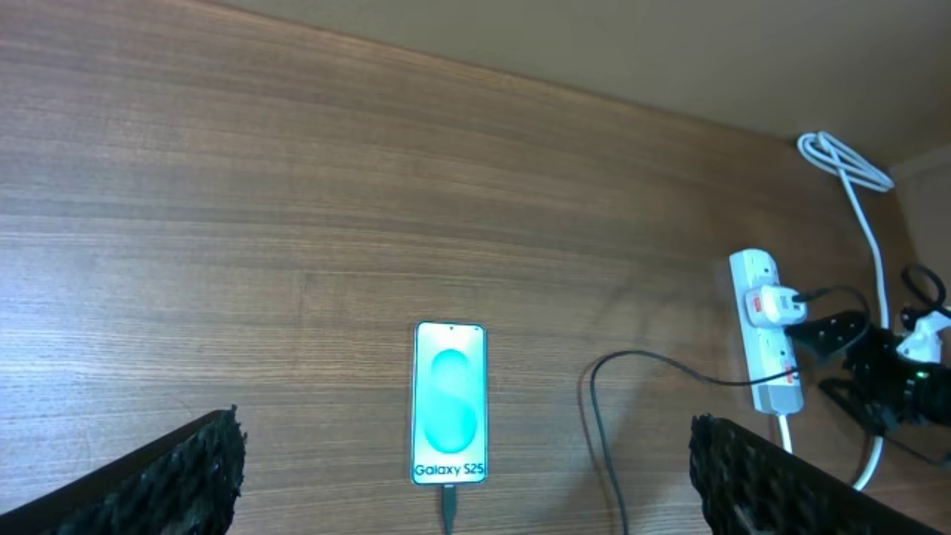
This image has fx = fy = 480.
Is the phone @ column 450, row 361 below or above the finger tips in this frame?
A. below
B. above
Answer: B.
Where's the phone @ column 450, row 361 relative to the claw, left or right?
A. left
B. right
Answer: A.
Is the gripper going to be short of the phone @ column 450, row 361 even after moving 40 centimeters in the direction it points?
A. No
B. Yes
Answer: A.
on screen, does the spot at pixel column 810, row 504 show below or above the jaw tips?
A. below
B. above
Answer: A.
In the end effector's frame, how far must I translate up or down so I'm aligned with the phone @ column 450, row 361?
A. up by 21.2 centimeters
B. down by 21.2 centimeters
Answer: B.
